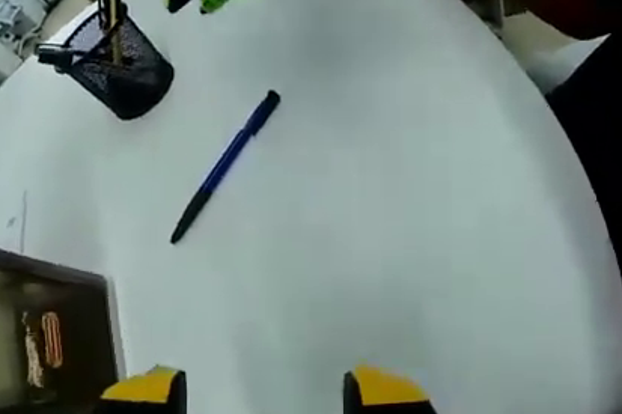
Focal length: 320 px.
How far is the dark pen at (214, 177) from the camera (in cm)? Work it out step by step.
True size ≈ 15.3 cm
Edges: (170, 239), (276, 92)
Size in pixels = √((276 - 170)² + (239 - 92)²) = 181 px
Distance = focal length × true size / size in pixels = 320 × 15.3 / 181 = 27.0 cm
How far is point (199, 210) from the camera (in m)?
0.252
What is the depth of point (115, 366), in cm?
21.5
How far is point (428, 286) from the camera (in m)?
0.187
